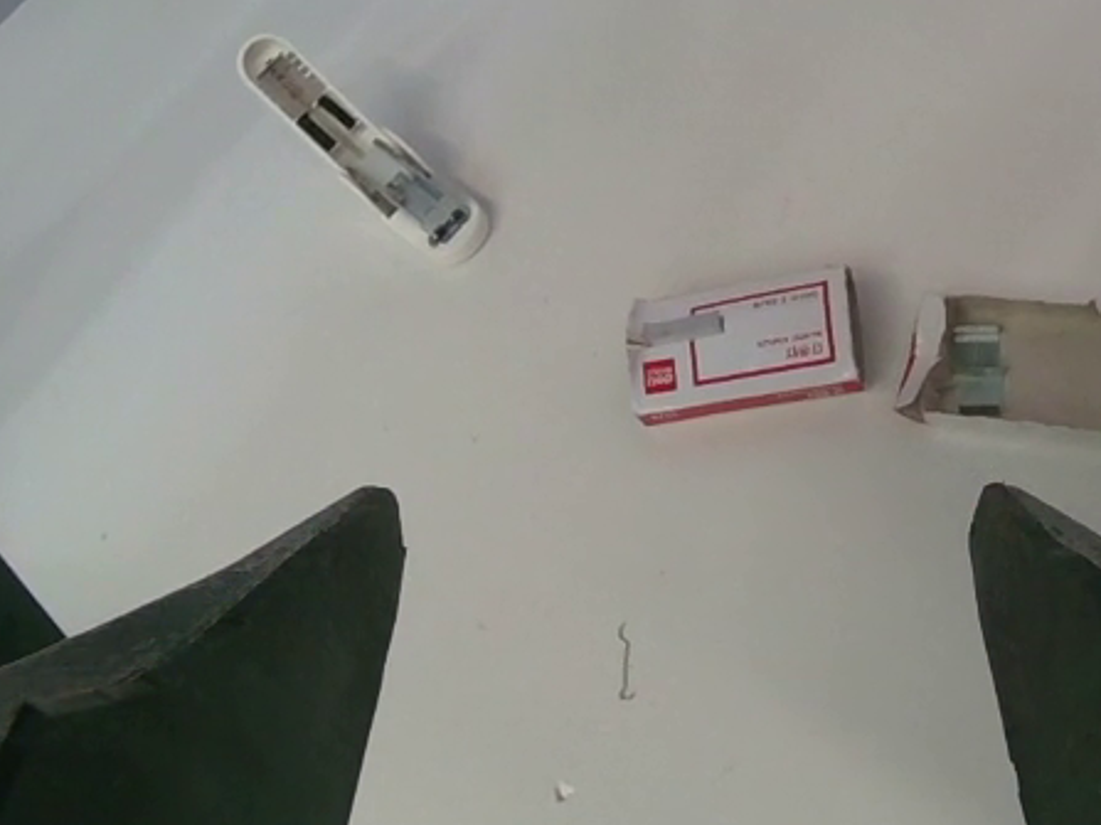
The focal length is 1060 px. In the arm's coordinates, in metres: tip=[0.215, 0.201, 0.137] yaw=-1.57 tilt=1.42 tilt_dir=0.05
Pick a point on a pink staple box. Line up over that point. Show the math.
Pink staple box: pixel (747, 346)
Spot straight below the gripper: (883, 712)
Error right in the picture ≈ -0.027 m
Error up in the picture ≈ 0.104 m
Picture right, in the arm's axes = (cos(yaw), sin(yaw)) = (cos(-1.57), sin(-1.57)) = (0.001, -1.000)
Picture up, in the arm's axes = (-sin(yaw), cos(yaw)) = (1.000, 0.001)
Move = error right × picture right + error up × picture up = -0.027 × (0.001, -1.000) + 0.104 × (1.000, 0.001) = (0.104, 0.027) m
Target = tip + move = (0.215, 0.201) + (0.104, 0.027) = (0.319, 0.228) m
Distance to move = √(0.104² + 0.027²) = 0.107 m
Lined up already (within 0.02 m)? 0.107 ≥ 0.02, so no
